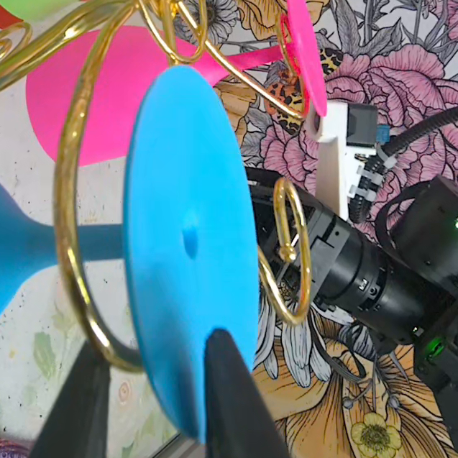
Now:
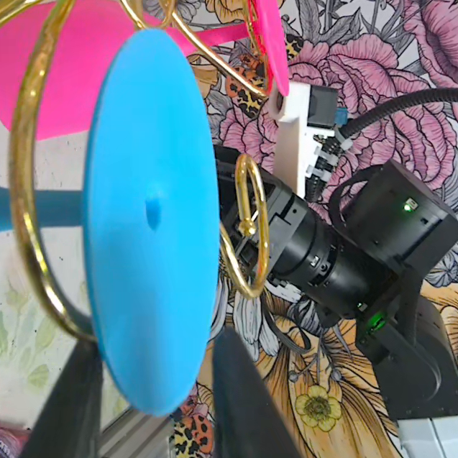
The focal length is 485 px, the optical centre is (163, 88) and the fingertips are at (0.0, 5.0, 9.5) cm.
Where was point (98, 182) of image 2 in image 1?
[136, 215]
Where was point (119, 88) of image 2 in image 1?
[153, 122]
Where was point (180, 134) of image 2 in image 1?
[212, 165]
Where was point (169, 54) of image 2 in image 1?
[198, 88]
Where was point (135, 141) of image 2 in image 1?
[171, 173]
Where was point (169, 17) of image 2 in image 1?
[202, 46]
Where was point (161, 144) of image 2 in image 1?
[195, 176]
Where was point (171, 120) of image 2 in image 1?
[204, 151]
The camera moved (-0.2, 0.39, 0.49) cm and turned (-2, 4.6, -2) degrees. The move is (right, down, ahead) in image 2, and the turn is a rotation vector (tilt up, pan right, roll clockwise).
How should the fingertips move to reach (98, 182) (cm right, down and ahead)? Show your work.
Same point in image 1: (136, 215)
Lens distortion: small, but non-square pixels can throw off triangulation
Depth ≈ 7.9 cm
Right of the camera = (x - centre x) × depth / focal length = (98 - 163) × 7.9 / 485 = -1.1 cm
Down from the camera = (y - centre y) × depth / focal length = (182 - 88) × 7.9 / 485 = 1.5 cm
From the fingertips = (right, down, depth) - fingertips = (-1.1, 1.5, 7.9) - (0.0, 5.0, 9.5) = (-1.1, -3.5, -1.6) cm
Between the fingers? no
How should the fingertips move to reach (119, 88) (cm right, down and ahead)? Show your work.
Same point in image 1: (153, 122)
Lens distortion: small, but non-square pixels can throw off triangulation
Depth ≈ 8.9 cm
Right of the camera = (x - centre x) × depth / focal length = (119 - 163) × 8.9 / 485 = -0.8 cm
Down from the camera = (y - centre y) × depth / focal length = (88 - 88) × 8.9 / 485 = 0.0 cm
From the fingertips = (right, down, depth) - fingertips = (-0.8, 0.0, 8.9) - (0.0, 5.0, 9.5) = (-0.8, -5.0, -0.6) cm
Between the fingers? no
